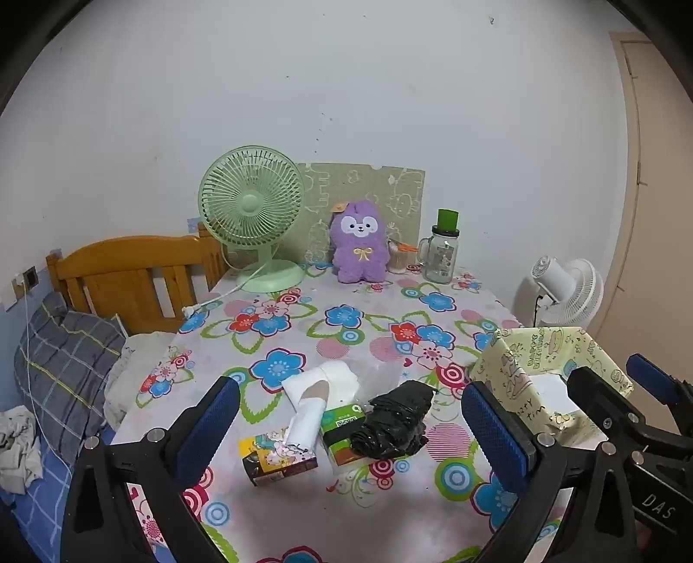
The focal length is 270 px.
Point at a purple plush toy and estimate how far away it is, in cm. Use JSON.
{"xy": [357, 231], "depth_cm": 63.8}
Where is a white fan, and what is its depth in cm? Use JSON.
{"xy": [574, 286], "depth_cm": 65.4}
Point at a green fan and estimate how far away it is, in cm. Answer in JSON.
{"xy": [251, 192], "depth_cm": 44.8}
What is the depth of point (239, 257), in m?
0.742
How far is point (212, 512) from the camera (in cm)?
17.8
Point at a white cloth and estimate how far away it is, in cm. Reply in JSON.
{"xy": [143, 351], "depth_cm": 49.9}
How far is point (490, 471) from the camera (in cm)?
22.8
